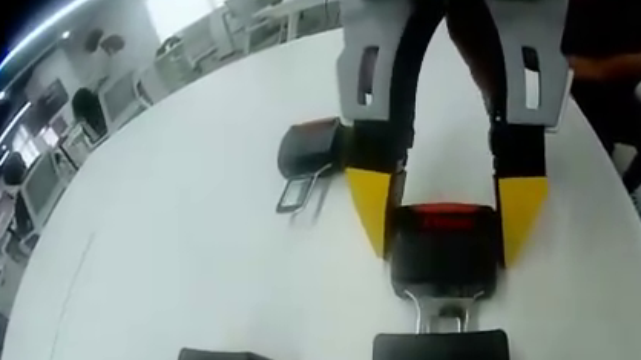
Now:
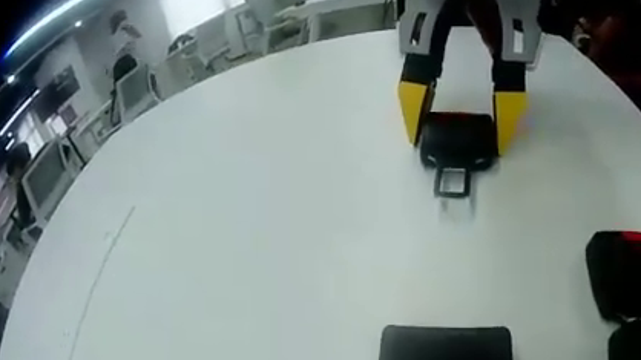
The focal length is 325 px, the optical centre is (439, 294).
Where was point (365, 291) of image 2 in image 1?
[206, 301]
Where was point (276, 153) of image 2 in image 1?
[186, 177]
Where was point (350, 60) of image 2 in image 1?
[277, 69]
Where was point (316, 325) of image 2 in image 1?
[175, 329]
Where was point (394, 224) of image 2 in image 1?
[239, 239]
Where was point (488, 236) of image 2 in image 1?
[305, 244]
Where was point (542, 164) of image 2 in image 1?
hidden
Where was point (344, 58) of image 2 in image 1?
[273, 68]
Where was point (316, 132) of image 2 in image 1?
[218, 152]
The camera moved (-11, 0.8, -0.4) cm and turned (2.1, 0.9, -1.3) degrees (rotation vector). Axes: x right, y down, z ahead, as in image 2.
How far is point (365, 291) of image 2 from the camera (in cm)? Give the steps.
Match in image 1: (206, 301)
Lens distortion: too large to triangulate
Estimated depth ~ 16.7 cm
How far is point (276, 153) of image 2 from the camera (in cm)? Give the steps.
Match in image 1: (186, 177)
Lens distortion: too large to triangulate
Estimated depth ~ 23.8 cm
